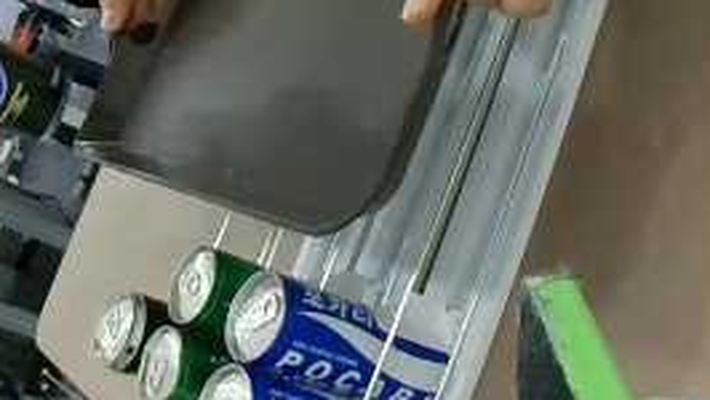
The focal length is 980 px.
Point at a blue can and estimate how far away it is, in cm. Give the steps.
Location: (321, 340)
Endpoints: (319, 388), (350, 302)
Span in pixels = sqrt((350 - 319)^2 + (388 - 302)^2) = 91 px
Actual span: about 5.1 cm
Depth = focal length * actual span / span in pixels = 980 * 5.1 / 91 = 54.9 cm
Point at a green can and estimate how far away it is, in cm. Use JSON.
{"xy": [177, 361], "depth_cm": 55.5}
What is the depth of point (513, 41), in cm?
65.3
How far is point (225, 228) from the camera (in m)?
0.863
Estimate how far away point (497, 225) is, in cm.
58.9
